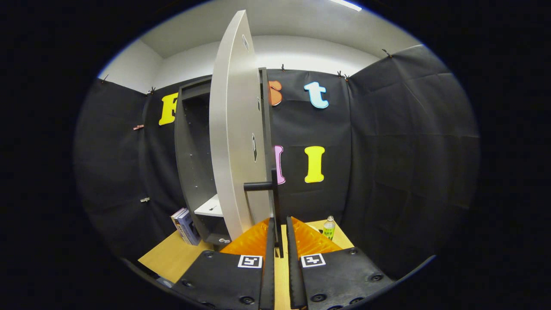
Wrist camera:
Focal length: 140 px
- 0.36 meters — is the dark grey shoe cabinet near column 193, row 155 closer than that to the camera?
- no
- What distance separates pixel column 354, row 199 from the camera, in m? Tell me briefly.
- It's about 0.947 meters away.
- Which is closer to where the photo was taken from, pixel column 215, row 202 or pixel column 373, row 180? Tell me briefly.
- It's pixel column 215, row 202.
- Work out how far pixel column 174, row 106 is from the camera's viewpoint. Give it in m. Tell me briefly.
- 0.787 meters, roughly.
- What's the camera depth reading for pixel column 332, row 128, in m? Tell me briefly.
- The camera is 0.940 meters from pixel column 332, row 128.
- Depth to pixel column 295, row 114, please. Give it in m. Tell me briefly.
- The depth is 0.916 meters.
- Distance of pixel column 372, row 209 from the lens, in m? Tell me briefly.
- The camera is 0.780 meters from pixel column 372, row 209.
